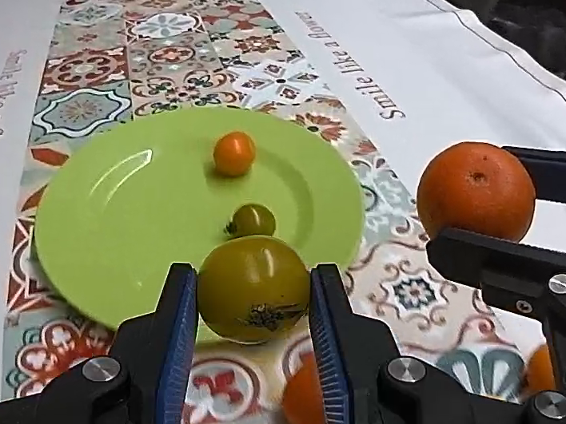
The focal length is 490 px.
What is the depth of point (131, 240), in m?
0.312
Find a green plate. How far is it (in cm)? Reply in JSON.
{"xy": [115, 218], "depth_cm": 32.7}
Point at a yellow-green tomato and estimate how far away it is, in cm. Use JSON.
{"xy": [253, 287], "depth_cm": 11.2}
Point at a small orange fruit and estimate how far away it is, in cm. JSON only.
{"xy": [233, 154], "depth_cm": 35.0}
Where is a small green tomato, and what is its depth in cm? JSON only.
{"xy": [253, 220], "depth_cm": 29.6}
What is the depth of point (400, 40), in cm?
58.0
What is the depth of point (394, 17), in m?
0.643
